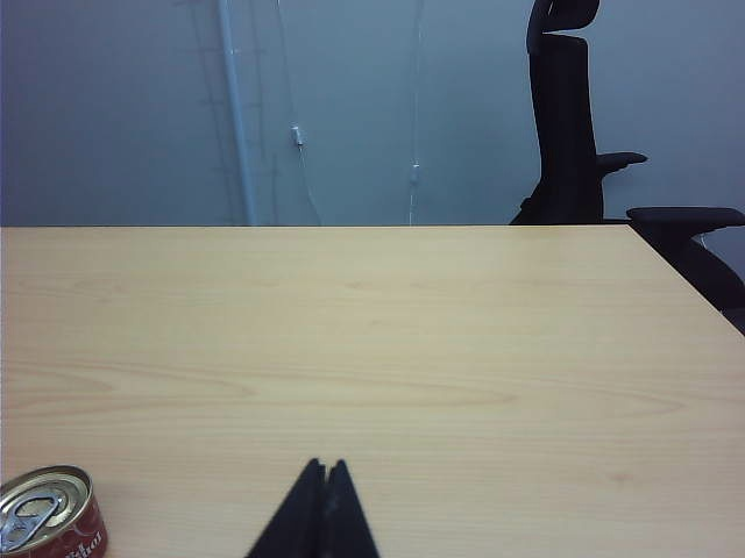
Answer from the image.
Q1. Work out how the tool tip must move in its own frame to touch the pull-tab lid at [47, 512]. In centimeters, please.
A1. The gripper should go 15.5 cm left, 15.1 cm down and 9.5 cm forward.

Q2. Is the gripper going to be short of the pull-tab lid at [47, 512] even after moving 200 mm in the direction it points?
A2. no

